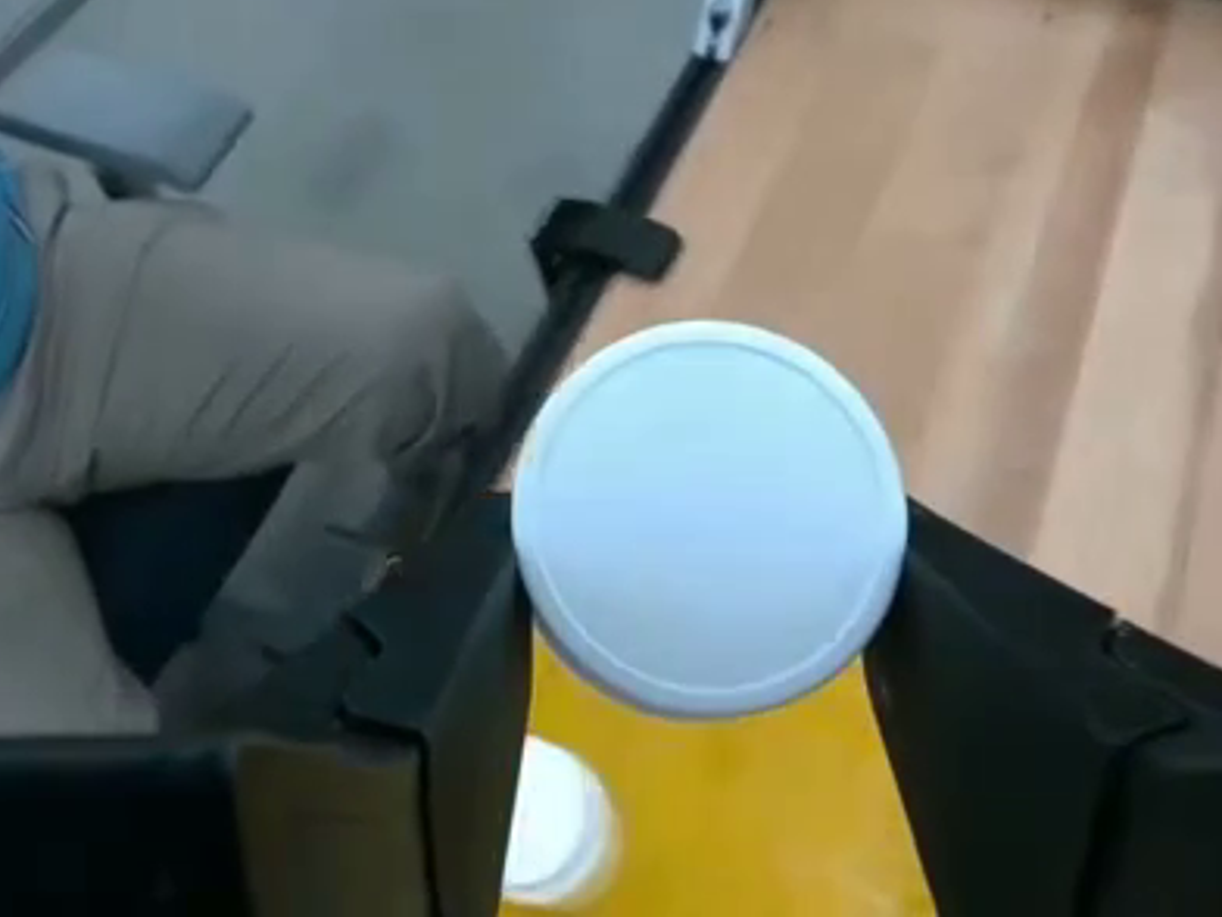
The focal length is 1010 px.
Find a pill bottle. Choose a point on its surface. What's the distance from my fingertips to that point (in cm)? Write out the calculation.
Where the fingertips would meet: at (688, 534), depth ≈ 10.9 cm
Pill bottle: at (715, 519), depth ≈ 9.5 cm
Ahead = object depth - fingertip depth = 9.5 - 10.9 = -1.4 cm
Right of the fingertips ≈ 0.1 cm
Down from the fingertips ≈ -0.4 cm
Distance = sqrt(ahead^2 + right^2 + down^2) = sqrt((-1.4)^2 + 0.1^2 + (-0.4)^2) = 1.5 cm
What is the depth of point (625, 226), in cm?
44.3
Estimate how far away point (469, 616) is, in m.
0.075
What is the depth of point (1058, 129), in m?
0.447
